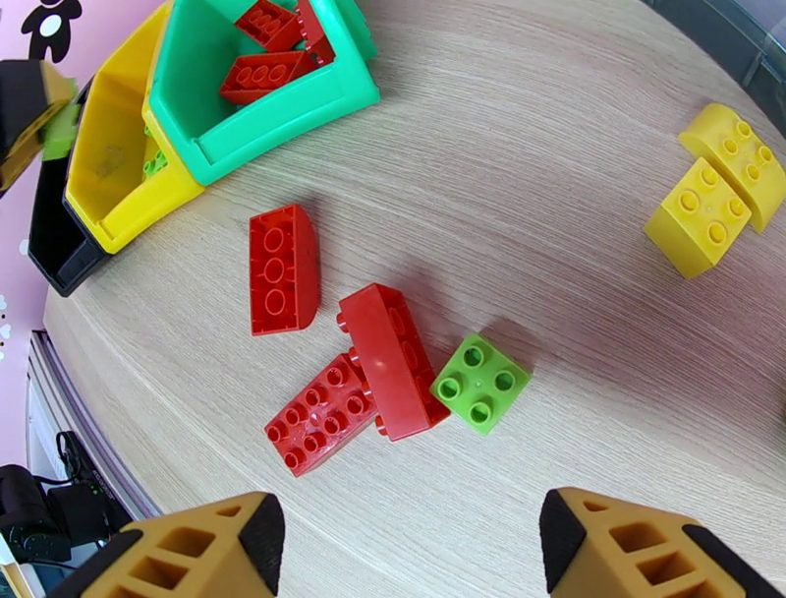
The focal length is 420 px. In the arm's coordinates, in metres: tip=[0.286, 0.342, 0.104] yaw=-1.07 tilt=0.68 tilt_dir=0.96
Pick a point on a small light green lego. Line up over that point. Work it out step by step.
Small light green lego: at (481, 381)
Where the gripper would land: (483, 441)
Error right in the image ≈ 0.002 m
Error up in the image ≈ 0.029 m
Image right, in the arm's axes = (cos(yaw), sin(yaw)) = (cos(-1.07), sin(-1.07)) = (0.480, -0.877)
Image up, in the arm's axes = (-sin(yaw), cos(yaw)) = (0.877, 0.480)
Move = error right × image right + error up × image up = 0.002 × (0.480, -0.877) + 0.029 × (0.877, 0.480) = (0.026, 0.012) m
Goal = tip + move = (0.286, 0.342) + (0.026, 0.012) = (0.312, 0.354) m
Distance to move = √(0.026² + 0.012²) = 0.029 m
Lined up to begin with (within 0.02 m)? 0.029 ≥ 0.02, so no
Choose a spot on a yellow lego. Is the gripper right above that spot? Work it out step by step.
Yellow lego: at (697, 222)
Where the gripper would land: (483, 441)
Error right in the image ≈ 0.093 m
Error up in the image ≈ 0.085 m
Image right, in the arm's axes = (cos(yaw), sin(yaw)) = (cos(-1.07), sin(-1.07)) = (0.480, -0.877)
Image up, in the arm's axes = (-sin(yaw), cos(yaw)) = (0.877, 0.480)
Move = error right × image right + error up × image up = 0.093 × (0.480, -0.877) + 0.085 × (0.877, 0.480) = (0.119, -0.041) m
Goal = tip + move = (0.286, 0.342) + (0.119, -0.041) = (0.405, 0.301) m
Distance to move = √(0.119² + (-0.041)²) = 0.126 m
Lined up (within 0.02 m)? 0.126 ≥ 0.02, so no
